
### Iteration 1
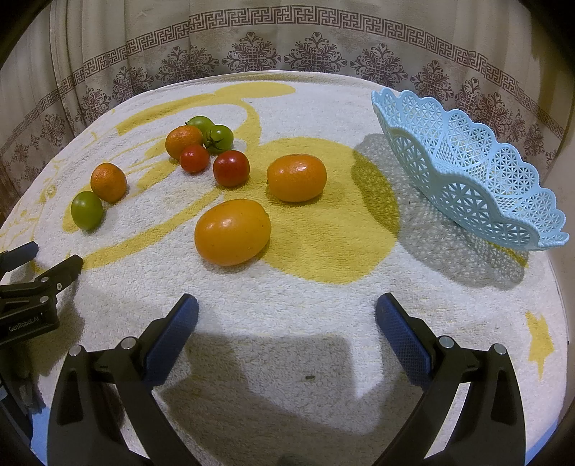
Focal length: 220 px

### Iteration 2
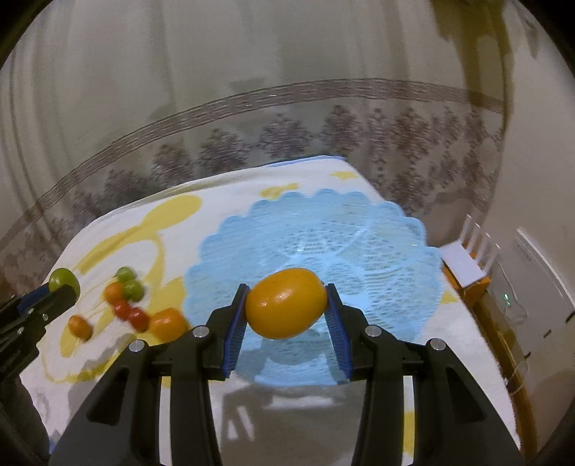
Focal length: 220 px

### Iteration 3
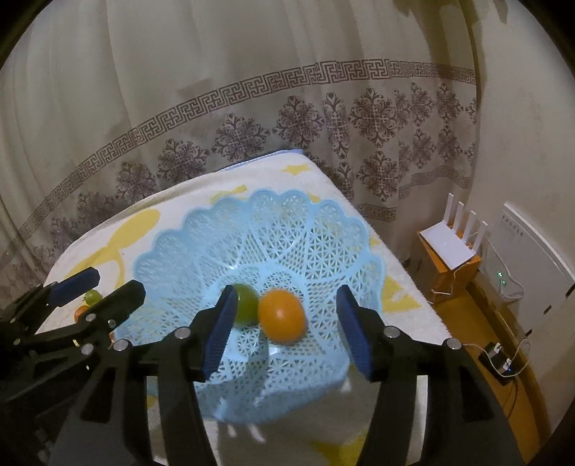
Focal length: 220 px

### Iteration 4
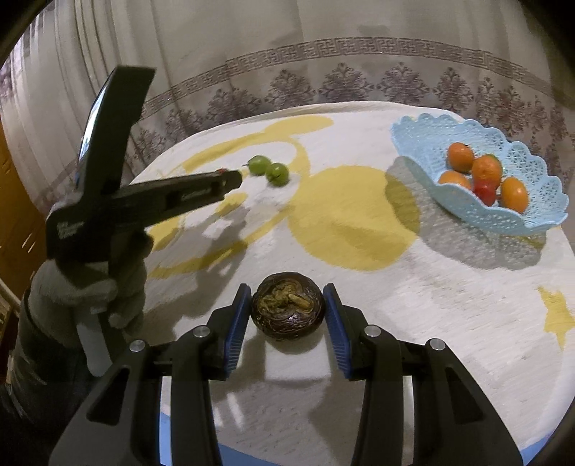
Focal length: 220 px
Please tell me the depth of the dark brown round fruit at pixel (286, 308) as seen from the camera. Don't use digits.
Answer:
Eleven centimetres.
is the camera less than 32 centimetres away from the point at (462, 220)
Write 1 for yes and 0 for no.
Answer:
1
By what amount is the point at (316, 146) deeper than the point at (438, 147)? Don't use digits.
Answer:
Eleven centimetres.
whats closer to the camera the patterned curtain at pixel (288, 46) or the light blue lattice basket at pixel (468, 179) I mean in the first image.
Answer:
The light blue lattice basket.
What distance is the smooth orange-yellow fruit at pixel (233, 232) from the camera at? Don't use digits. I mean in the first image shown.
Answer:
Eleven centimetres.
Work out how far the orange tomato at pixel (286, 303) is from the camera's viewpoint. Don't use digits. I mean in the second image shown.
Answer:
Ten centimetres.
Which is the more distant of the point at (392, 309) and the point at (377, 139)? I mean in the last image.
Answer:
The point at (377, 139).
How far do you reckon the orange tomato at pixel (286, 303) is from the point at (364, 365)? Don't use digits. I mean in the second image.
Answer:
Five centimetres.
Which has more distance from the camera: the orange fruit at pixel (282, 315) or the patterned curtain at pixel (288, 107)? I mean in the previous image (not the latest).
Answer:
The patterned curtain.
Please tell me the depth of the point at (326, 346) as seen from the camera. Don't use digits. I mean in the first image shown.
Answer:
Ten centimetres.
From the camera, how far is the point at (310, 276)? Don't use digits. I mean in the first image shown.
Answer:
Twelve centimetres.
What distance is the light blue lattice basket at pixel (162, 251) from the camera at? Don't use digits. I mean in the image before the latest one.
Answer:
Twenty-one centimetres.
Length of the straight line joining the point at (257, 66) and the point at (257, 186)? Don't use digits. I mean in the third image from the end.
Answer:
Twenty-nine centimetres.
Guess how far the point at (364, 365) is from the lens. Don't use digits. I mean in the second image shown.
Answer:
Six centimetres.
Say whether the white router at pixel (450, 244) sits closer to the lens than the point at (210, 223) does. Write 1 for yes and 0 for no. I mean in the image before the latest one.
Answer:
0
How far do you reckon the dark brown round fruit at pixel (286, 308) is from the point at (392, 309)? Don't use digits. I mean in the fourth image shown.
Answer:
Eight centimetres.
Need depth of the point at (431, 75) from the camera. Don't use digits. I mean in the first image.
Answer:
Thirty-five centimetres.
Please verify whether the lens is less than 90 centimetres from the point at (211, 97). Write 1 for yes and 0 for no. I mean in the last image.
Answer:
1
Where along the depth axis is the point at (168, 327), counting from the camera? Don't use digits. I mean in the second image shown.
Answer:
Nineteen centimetres.
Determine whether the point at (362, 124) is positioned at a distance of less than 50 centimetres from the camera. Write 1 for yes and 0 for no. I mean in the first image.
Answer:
1
